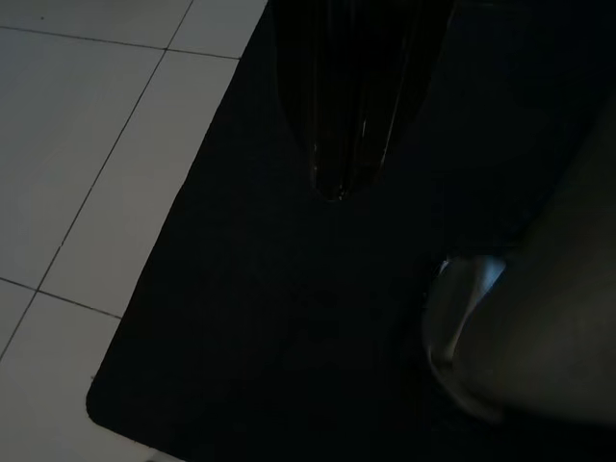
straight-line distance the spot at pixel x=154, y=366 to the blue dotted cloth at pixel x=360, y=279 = no blue dotted cloth visible
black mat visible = yes
